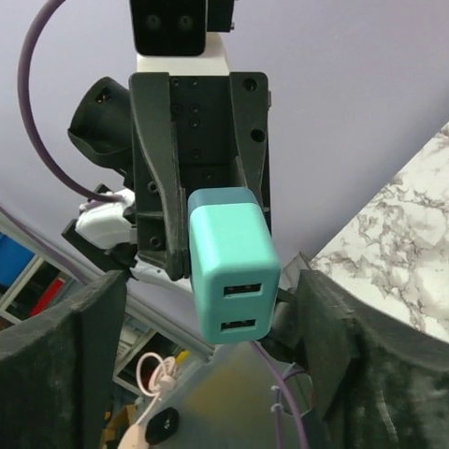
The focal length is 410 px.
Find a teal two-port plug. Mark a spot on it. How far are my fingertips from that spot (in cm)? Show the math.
Where the fingertips would meet: pixel (213, 277), depth ≈ 14.9 cm
Teal two-port plug: pixel (236, 266), depth ≈ 12.6 cm
Forward = object depth − fingertip depth = 12.6 − 14.9 = -2.3 cm
Right of the fingertips ≈ 0.8 cm
Down from the fingertips ≈ -0.6 cm
Distance = √(forward² + right² + down²) = √((-2.3)² + 0.8² + (-0.6)²) = 2.5 cm
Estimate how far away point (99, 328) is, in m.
0.113
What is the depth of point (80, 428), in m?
0.099
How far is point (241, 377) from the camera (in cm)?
74.8
